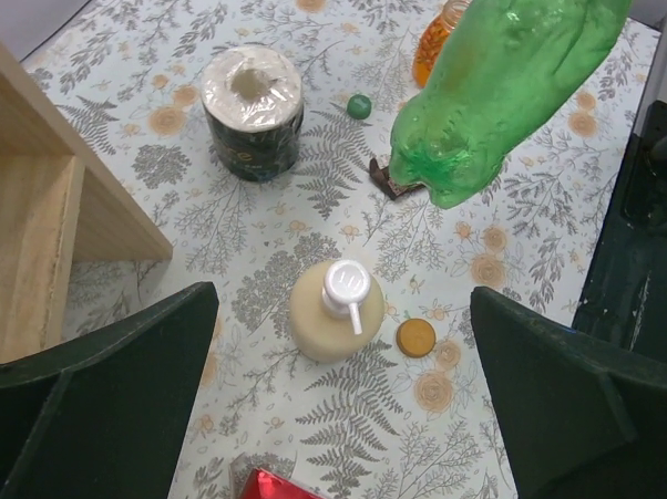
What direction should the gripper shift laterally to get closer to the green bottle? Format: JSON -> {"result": "right"}
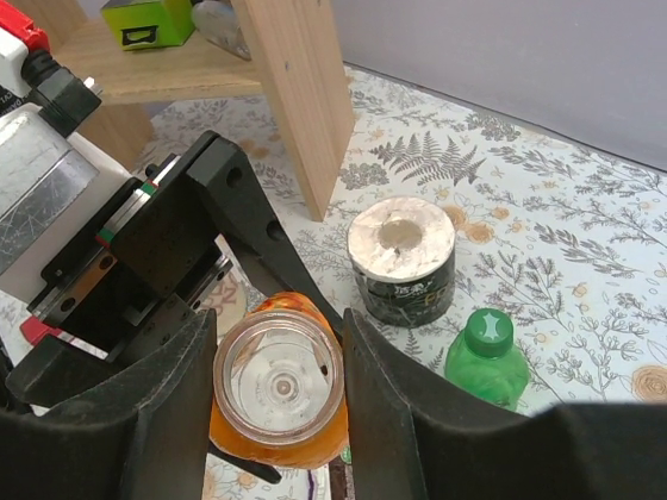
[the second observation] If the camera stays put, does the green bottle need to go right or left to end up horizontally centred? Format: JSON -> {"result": "left"}
